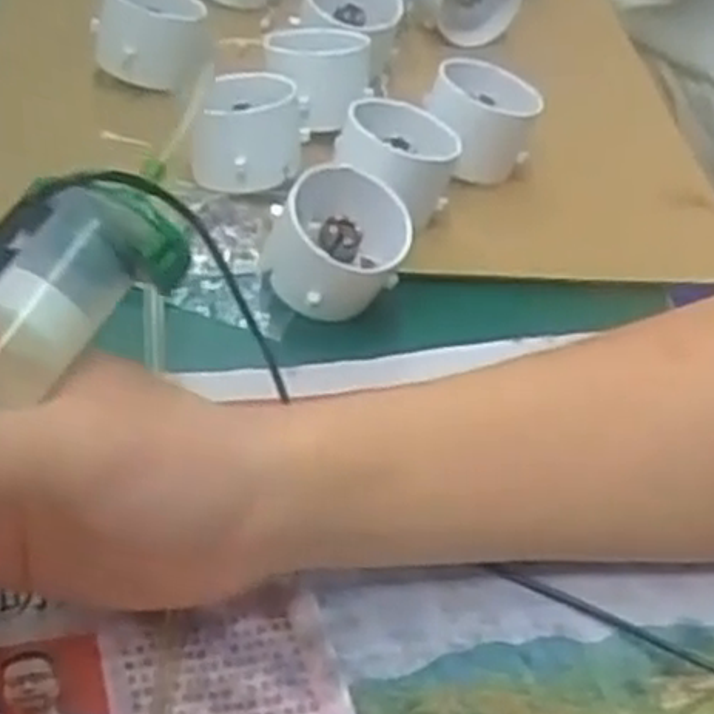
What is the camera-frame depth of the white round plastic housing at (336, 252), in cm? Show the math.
Edges: (371, 176), (302, 316)
Actual size across the line of sight ≈ 6.2 cm
Size in the image = √((371 − 302)² + (316 − 176)²) = 156 px
Focal length ≈ 1100 px
Distance = focal length × actual size / size in the image = 1100 × 6.2 / 156 = 43.7 cm
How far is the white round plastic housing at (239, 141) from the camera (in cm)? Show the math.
Edges: (244, 72), (244, 195)
Actual size across the line of sight ≈ 5.5 cm
Size in the image = 195 − 72 = 123 px
Distance = focal length × actual size / size in the image = 1100 × 5.5 / 123 = 49.2 cm
